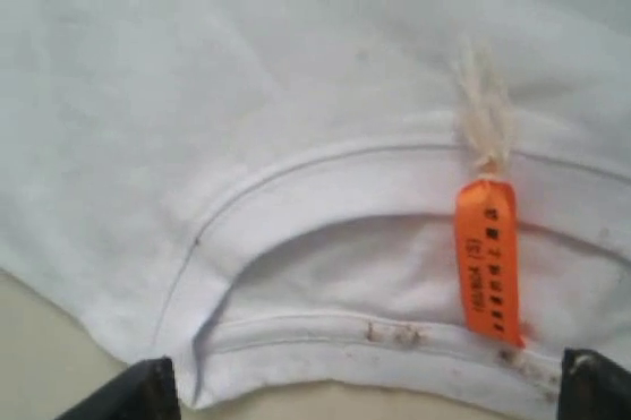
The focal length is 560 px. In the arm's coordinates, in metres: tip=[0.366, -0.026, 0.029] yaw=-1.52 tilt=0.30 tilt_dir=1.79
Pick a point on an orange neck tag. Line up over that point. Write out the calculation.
Orange neck tag: at (489, 263)
Spot straight below the gripper: (409, 302)
Gap right in the image ~ 0.021 m
Gap up in the image ~ 0.022 m
Image right, in the arm's axes = (cos(yaw), sin(yaw)) = (cos(-1.52), sin(-1.52)) = (0.051, -0.999)
Image up, in the arm's axes = (-sin(yaw), cos(yaw)) = (0.999, 0.051)
Move = gap right * image right + gap up * image up = 0.021 * (0.051, -0.999) + 0.022 * (0.999, 0.051) = (0.023, -0.020) m
Goal = tip + move = (0.366, -0.026) + (0.023, -0.020) = (0.389, -0.046) m
Distance to move = sqrt(0.023**2 + (-0.020)**2) = 0.030 m
Lined up before moving (within 0.02 m)? 0.030 >= 0.02, so no
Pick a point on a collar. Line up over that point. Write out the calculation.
Collar: at (341, 339)
Spot straight below the gripper: (409, 302)
Gap right in the image ~ -0.021 m
Gap up in the image ~ -0.016 m
Image right, in the arm's axes = (cos(yaw), sin(yaw)) = (cos(-1.52), sin(-1.52)) = (0.051, -0.999)
Image up, in the arm's axes = (-sin(yaw), cos(yaw)) = (0.999, 0.051)
Move = gap right * image right + gap up * image up = -0.021 * (0.051, -0.999) + (-0.016) * (0.999, 0.051) = (-0.017, 0.020) m
Goal = tip + move = (0.366, -0.026) + (-0.017, 0.020) = (0.349, -0.006) m
Distance to move = sqrt((-0.017)**2 + 0.020**2) = 0.026 m
Lined up before moving (within 0.02 m)? 0.026 >= 0.02, so no
